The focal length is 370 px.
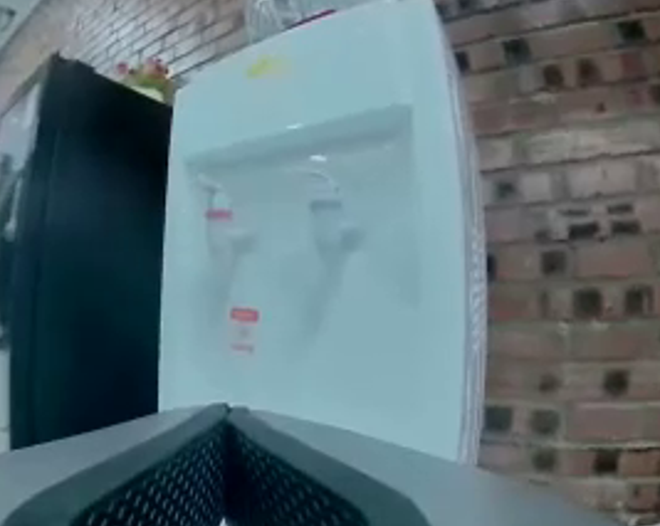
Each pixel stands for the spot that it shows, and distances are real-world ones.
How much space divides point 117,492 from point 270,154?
0.326m

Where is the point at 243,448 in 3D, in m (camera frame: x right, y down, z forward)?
(-0.022, 0.052, 0.098)

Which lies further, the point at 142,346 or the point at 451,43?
the point at 142,346

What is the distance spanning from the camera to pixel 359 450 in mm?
93

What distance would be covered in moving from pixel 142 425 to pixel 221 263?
0.990 ft

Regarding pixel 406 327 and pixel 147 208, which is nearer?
pixel 406 327

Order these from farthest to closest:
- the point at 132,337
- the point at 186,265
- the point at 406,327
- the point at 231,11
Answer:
the point at 231,11 > the point at 132,337 > the point at 186,265 > the point at 406,327

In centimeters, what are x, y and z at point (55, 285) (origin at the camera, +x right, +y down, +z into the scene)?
(-52.3, 5.9, 59.7)

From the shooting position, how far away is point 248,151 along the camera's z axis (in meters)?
0.354

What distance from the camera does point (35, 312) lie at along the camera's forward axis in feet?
1.847

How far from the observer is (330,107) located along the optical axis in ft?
1.010

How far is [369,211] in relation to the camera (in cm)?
32.7

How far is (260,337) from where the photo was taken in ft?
1.197

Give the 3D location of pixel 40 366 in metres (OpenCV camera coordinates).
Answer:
(-0.535, 0.221, 0.571)

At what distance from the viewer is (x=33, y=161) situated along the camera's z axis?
549mm

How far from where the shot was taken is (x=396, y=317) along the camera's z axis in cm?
30.6

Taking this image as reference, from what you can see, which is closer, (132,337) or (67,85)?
(67,85)

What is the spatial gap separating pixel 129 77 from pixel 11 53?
2333 mm

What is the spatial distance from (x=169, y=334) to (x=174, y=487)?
33.9cm

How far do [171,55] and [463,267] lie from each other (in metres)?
1.131

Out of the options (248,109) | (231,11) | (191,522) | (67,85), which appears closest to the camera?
(191,522)

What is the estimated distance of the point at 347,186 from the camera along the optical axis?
13.19 inches
